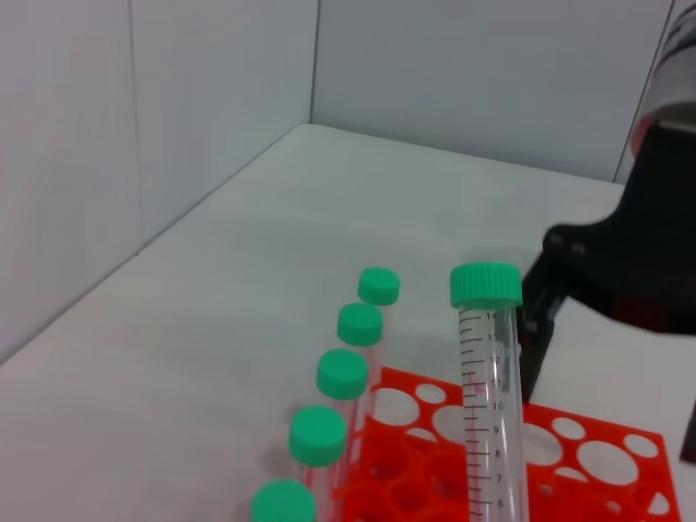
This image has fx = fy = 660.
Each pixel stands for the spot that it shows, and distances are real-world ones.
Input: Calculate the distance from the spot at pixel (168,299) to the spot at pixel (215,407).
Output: about 4.6 inches
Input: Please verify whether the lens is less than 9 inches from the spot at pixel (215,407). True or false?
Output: false
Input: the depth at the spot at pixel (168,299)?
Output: about 19.0 inches
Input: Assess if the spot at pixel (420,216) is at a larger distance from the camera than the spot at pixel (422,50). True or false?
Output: false
